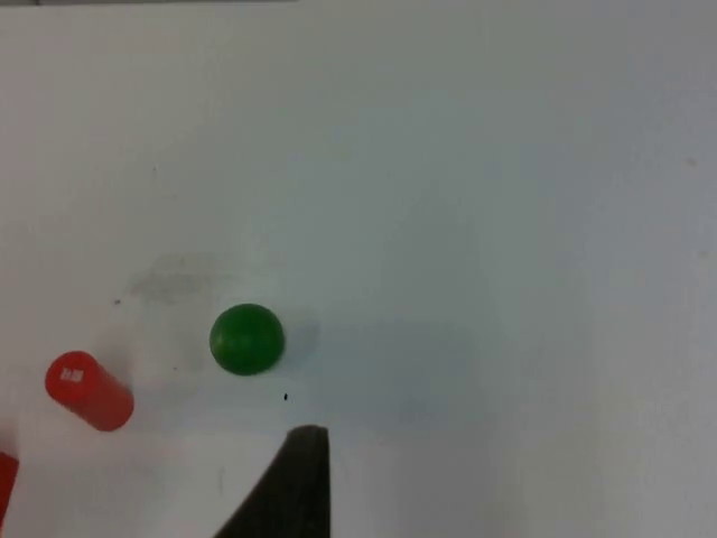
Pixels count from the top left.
In terms of width, is the green ball larger than 9 centimetres? Write 1 for yes and 0 for no. 0
When the cylinder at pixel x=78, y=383 is moved to the green ball, does it go right or left in the photo? Right
